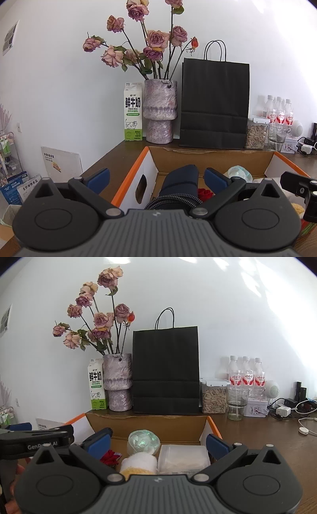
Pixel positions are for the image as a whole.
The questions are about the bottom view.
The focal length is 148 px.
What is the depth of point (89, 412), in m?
0.617
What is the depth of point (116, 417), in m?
0.363
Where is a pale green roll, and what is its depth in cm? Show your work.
Pixel: (143, 440)
Opposite edges: (127, 443), (160, 442)
Apparent size = √((160 − 127)² + (443 − 442)²) = 33 px
True size ≈ 6.4 cm
Distance = focal length × true size / apparent size = 148 × 6.4 / 33 = 28.7 cm
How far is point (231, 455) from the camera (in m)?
0.072
